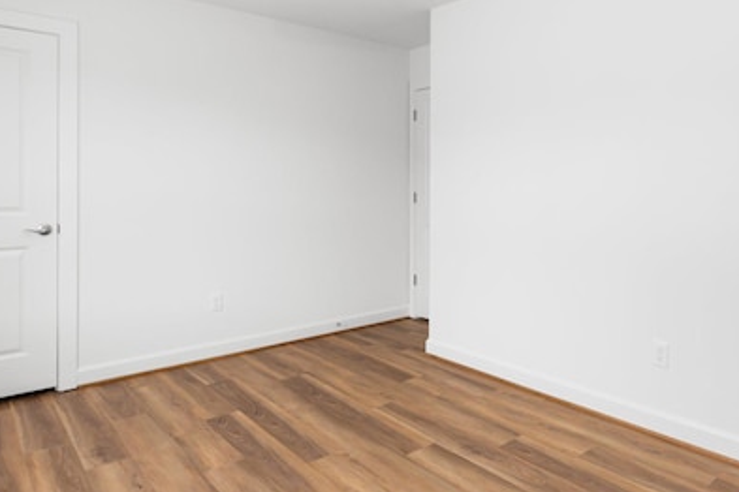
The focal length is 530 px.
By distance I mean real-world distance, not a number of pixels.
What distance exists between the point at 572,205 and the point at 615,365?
0.89 m

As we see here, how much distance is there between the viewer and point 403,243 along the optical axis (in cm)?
499

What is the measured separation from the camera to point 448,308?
3.82 meters

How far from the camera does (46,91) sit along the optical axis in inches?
128

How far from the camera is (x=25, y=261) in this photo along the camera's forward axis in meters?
3.33

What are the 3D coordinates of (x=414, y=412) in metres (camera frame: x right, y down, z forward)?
(0.26, 0.89, 2.98)

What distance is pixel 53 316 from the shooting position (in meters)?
3.43

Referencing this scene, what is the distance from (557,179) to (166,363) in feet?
9.26

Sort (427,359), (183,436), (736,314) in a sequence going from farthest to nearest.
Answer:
1. (427,359)
2. (183,436)
3. (736,314)

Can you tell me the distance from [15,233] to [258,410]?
1718 millimetres

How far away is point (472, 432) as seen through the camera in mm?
2707

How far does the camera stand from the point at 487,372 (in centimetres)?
352

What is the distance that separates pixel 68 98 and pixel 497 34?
2.64 meters

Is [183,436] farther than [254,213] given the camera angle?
No

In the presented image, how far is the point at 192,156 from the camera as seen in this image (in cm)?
381

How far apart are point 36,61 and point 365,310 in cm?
296

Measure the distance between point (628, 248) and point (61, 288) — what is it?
3.27 meters

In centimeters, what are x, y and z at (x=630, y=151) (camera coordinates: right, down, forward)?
(136, -49, 260)

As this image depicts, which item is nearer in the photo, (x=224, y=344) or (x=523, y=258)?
(x=523, y=258)

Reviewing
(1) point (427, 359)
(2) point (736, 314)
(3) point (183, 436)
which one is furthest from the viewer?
(1) point (427, 359)

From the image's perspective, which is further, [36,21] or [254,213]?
[254,213]

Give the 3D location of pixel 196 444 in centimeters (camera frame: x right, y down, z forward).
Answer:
(-79, 92, 271)

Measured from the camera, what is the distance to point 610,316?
9.10ft
